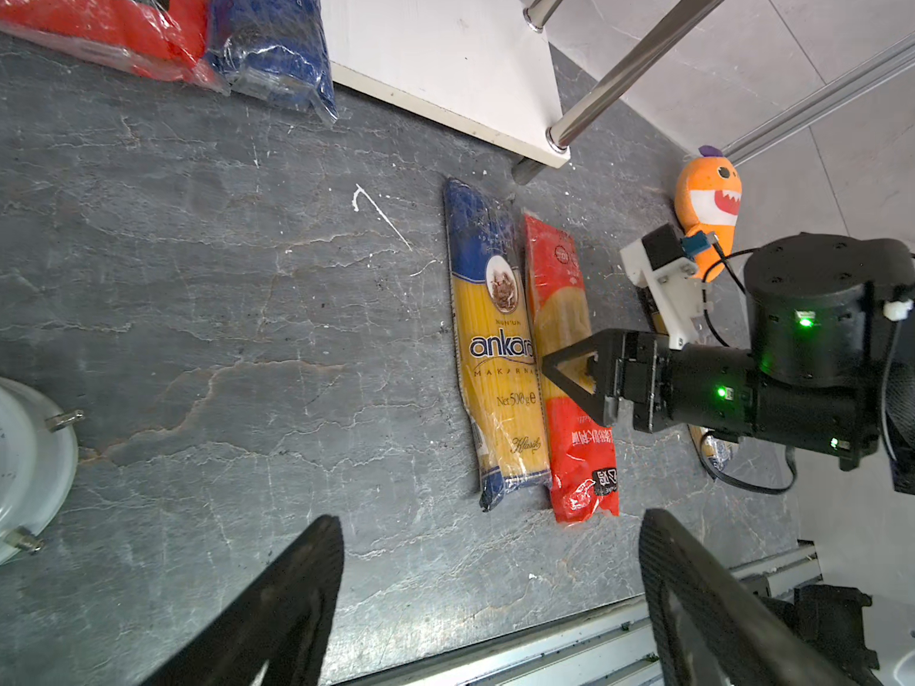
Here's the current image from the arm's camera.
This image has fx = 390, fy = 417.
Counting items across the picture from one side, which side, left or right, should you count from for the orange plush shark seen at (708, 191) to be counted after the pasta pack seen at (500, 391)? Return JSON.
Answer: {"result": "left"}
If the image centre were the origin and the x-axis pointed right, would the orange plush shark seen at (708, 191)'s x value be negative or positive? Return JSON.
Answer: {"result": "positive"}
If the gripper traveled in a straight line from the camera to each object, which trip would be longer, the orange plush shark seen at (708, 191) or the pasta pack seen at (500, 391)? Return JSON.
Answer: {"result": "the orange plush shark"}
